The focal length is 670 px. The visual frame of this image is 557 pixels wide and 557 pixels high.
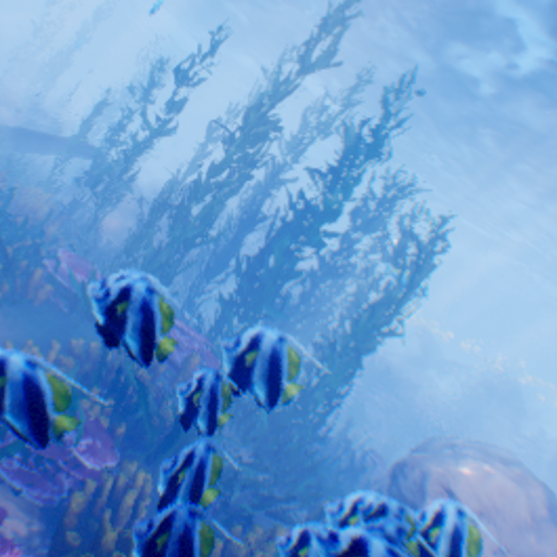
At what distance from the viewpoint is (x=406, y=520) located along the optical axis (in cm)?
488

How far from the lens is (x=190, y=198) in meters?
12.1

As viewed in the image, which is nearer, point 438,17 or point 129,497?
point 129,497

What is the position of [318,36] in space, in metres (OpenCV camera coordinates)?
(0.72, -4.51, 12.01)

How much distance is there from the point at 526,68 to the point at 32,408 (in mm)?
20940

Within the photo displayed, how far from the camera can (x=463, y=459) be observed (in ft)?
38.5

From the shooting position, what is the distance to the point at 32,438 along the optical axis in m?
4.13

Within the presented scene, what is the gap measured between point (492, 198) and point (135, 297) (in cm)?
3908

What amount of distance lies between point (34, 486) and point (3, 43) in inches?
2101

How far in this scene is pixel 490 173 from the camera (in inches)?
1402

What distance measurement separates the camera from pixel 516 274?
60269mm

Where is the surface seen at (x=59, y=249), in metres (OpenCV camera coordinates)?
(-3.90, -0.56, 11.65)

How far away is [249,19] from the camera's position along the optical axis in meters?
37.4

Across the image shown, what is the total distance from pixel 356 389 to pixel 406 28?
513 inches

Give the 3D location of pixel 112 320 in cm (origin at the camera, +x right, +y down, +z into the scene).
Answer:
(-97, 22, 390)

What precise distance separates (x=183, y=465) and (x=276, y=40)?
36.8 metres

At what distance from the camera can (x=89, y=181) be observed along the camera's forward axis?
54.7 ft

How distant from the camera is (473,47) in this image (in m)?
22.2

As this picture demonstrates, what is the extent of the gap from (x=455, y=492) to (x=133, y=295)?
8785 mm
